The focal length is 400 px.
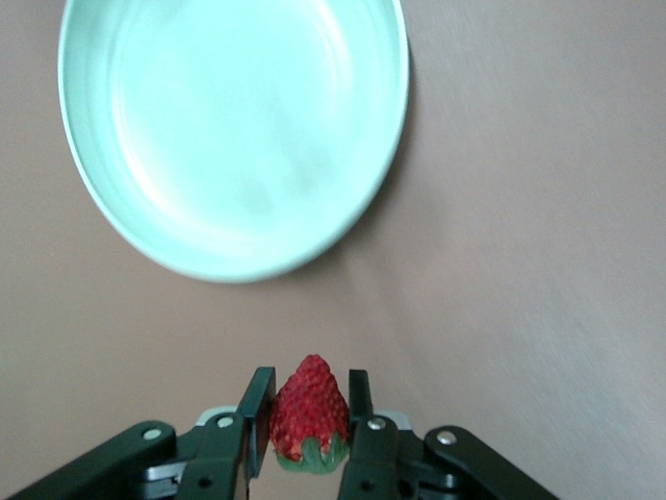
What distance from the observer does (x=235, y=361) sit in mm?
253

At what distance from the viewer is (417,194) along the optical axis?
20.8cm

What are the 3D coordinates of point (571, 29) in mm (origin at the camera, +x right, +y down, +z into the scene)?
(105, -100, 179)

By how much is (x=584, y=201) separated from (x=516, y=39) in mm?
82

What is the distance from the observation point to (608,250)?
187mm

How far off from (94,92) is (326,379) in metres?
0.219

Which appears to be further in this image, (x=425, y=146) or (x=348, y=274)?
(x=348, y=274)

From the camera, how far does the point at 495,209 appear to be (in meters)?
0.198

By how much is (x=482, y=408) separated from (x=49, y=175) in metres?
0.313

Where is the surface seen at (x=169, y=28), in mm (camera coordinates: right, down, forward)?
(-95, -129, 228)

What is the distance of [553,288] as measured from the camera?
19.6cm

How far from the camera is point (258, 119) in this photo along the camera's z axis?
8.74 inches

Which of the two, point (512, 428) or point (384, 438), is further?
point (512, 428)

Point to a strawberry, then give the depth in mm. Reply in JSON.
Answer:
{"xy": [309, 416], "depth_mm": 131}

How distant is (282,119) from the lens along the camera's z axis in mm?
218

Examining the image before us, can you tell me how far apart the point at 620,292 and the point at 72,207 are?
0.329 m

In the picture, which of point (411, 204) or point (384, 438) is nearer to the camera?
point (384, 438)

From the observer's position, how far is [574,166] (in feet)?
0.611
